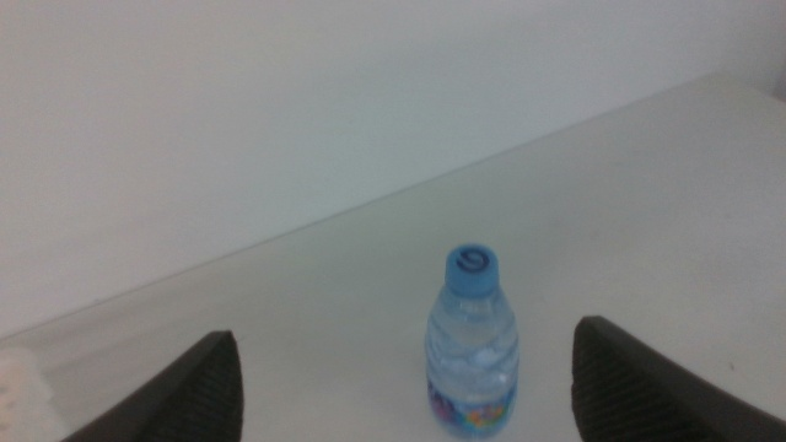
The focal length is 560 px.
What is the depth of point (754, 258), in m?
0.52
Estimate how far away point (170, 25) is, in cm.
44.9
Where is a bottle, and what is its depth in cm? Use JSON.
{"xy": [470, 333], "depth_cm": 36.1}
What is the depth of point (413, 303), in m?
0.53
